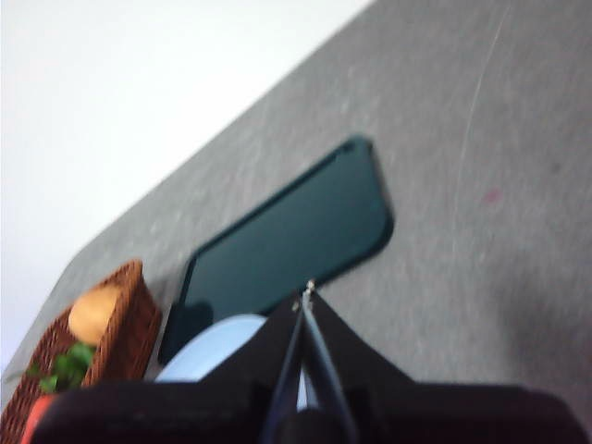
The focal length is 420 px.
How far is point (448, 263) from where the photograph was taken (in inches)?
9.90

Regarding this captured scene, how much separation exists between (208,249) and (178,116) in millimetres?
396

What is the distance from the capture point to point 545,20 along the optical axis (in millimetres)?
324

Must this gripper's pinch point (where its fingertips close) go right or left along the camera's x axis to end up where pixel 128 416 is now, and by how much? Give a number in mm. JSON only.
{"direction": "left", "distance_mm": 23}

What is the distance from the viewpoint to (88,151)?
83.1cm

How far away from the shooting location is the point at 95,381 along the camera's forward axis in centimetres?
34.6

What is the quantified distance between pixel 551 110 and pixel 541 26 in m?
0.10

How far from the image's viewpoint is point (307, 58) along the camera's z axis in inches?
27.37

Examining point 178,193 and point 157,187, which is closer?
point 178,193

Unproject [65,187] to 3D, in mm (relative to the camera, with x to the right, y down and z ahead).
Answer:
(-505, -71, 890)

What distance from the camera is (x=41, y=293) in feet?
3.58

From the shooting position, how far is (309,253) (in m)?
0.34

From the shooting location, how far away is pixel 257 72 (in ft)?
2.39

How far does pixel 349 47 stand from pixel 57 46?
1.613ft

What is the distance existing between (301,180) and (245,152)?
0.23 m

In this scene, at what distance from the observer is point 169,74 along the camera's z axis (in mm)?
731

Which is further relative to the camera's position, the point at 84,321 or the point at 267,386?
the point at 84,321

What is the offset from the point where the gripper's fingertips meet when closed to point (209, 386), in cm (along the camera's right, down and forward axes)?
(-1.4, -0.7, -6.6)

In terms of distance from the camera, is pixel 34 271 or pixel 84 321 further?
pixel 34 271

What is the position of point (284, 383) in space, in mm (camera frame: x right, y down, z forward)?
(-4, 34, 88)

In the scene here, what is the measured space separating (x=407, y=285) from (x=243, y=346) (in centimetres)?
18.7

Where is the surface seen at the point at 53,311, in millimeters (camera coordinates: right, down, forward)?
(-509, 184, 853)

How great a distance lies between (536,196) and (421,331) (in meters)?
0.10

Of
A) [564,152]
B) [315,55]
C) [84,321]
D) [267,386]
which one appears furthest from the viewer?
[315,55]

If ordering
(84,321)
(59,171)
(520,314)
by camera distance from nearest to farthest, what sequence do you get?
(520,314) → (84,321) → (59,171)

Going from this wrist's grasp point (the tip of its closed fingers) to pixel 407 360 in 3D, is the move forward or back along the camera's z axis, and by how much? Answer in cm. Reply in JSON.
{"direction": "forward", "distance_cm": 10.8}

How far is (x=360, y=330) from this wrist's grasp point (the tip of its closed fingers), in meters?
0.15
